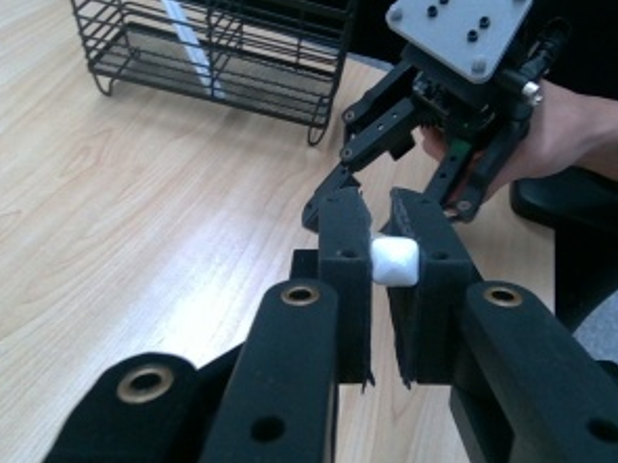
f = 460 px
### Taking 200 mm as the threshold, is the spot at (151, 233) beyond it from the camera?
yes

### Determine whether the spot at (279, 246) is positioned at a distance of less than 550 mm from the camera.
yes

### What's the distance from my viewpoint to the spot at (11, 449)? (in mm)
238

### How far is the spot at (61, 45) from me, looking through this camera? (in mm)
451

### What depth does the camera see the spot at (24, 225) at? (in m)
0.321

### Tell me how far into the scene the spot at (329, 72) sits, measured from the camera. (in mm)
446

